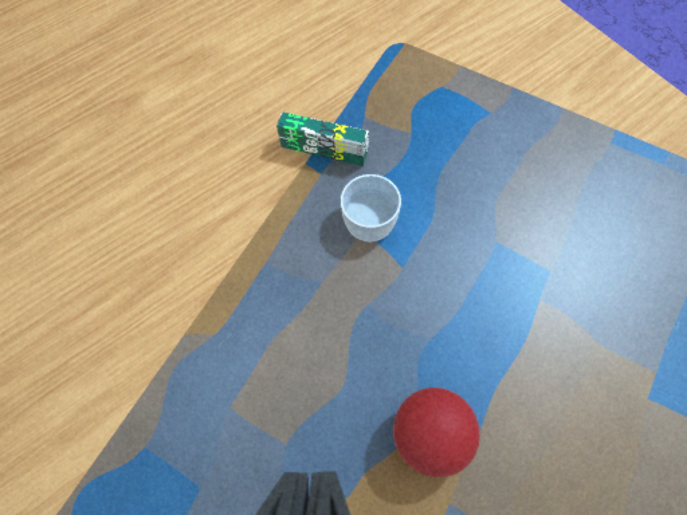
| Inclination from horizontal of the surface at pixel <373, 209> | 0° |
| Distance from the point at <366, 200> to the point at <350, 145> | 1.3 inches |
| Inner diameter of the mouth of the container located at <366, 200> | 1.2 inches |
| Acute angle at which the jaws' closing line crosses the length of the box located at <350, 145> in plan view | 17° |
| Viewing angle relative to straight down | 23° |
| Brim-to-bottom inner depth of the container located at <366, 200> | 0.7 inches |
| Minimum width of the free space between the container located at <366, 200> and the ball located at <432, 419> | 3.5 inches |
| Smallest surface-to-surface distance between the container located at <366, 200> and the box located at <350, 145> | 0.8 inches |
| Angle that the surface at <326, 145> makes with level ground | 90° |
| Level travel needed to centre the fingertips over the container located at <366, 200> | 5.7 inches |
